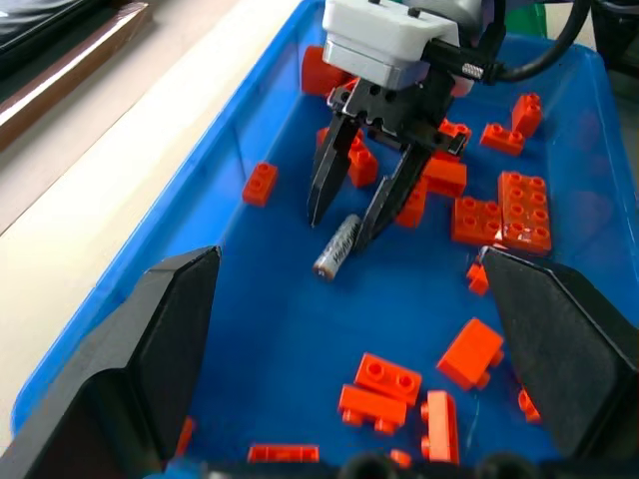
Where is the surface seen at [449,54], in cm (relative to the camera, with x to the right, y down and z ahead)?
(5.4, -7.7, 16.0)

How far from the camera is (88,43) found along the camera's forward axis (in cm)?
34.0

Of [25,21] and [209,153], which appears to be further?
[25,21]

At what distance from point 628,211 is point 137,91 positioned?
0.359 meters

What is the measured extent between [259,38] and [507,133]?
0.251 meters

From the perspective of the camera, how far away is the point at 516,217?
255mm

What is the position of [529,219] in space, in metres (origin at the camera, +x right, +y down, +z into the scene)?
(0.139, -0.015, 0.256)

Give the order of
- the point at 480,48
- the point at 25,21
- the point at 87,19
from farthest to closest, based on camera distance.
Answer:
1. the point at 87,19
2. the point at 25,21
3. the point at 480,48

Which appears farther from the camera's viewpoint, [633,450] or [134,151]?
[134,151]

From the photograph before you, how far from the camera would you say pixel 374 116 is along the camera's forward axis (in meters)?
0.213

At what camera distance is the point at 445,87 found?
0.205m

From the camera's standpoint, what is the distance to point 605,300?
0.230ft

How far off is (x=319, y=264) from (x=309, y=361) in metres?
0.054

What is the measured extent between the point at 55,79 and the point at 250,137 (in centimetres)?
18.7

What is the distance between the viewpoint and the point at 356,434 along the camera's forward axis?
18.9cm

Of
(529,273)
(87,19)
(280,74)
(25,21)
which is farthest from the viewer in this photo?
(87,19)

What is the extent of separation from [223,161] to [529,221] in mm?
199

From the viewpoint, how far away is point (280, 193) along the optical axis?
0.269 metres

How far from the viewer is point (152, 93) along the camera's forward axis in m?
0.331

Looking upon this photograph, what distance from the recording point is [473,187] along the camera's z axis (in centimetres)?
28.2

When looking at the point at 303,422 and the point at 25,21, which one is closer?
the point at 303,422

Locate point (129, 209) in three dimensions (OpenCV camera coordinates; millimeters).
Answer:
(-127, -22, 260)

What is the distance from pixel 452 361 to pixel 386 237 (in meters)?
0.088
